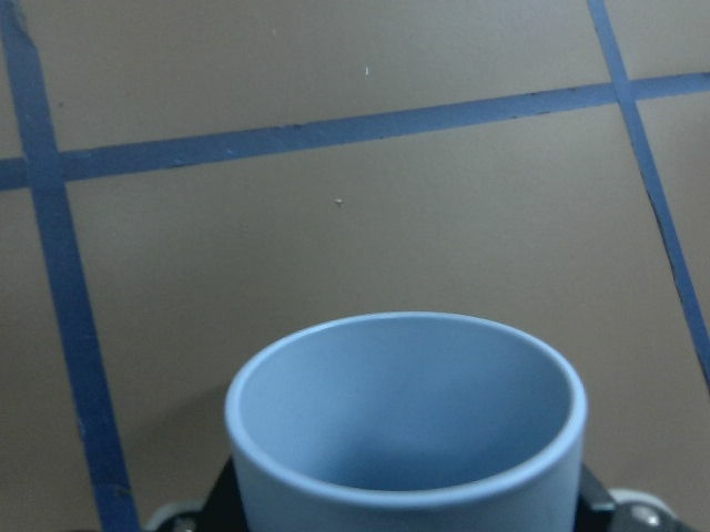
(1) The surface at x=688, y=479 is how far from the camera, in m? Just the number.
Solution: 0.21
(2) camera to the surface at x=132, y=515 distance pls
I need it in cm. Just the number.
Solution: 15
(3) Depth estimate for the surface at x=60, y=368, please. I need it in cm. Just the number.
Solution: 15
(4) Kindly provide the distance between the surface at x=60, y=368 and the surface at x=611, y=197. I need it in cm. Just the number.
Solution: 22
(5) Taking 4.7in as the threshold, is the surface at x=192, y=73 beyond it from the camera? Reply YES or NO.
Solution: YES.
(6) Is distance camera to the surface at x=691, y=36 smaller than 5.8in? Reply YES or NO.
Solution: NO.
